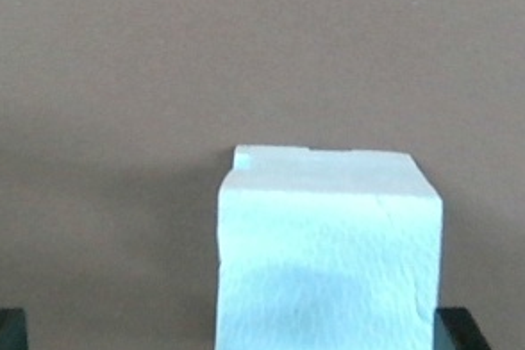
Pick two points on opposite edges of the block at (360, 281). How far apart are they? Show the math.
True span ≈ 5.6 cm
Endpoints: (220, 276), (438, 285)
Span in the image = sqrt((438 - 220)^2 + (285 - 276)^2) = 218 px
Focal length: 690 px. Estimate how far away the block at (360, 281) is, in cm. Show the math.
Distance = focal length * true span / span in the image = 690 * 5.6 / 218 = 17.7 cm
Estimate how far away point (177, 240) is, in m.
0.243
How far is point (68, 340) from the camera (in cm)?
24.7
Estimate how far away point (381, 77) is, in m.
0.237
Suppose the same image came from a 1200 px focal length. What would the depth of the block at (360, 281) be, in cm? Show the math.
Distance = focal length * true span / span in the image = 1200 * 5.6 / 218 = 30.8 cm
